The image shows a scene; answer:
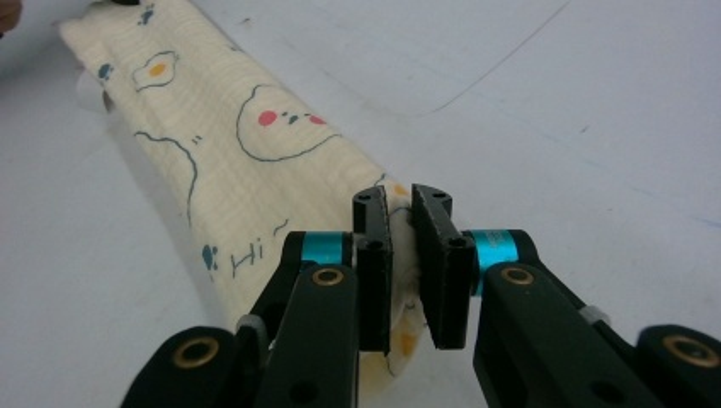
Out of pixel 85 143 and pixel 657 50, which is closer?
pixel 657 50

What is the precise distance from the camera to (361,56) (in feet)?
0.701

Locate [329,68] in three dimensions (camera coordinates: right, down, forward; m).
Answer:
(-0.018, -0.078, 0.215)

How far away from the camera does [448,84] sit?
0.188 m

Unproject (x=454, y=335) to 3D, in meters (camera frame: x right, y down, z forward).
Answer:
(0.021, 0.029, 0.080)

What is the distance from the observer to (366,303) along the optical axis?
0.252ft

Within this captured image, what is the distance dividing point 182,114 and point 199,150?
29 mm

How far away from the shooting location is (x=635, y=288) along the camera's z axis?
12.4cm

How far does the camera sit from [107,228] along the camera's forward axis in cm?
19.3

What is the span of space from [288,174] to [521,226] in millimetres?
95

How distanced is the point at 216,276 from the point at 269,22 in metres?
0.184

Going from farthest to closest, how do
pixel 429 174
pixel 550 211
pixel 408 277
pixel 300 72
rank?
pixel 300 72, pixel 429 174, pixel 550 211, pixel 408 277

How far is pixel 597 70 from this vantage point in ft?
0.562

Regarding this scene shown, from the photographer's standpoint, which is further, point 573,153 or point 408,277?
point 573,153

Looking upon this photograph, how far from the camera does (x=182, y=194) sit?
0.179 meters

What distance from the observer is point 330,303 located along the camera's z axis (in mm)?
61

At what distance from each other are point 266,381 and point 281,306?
0.025 meters
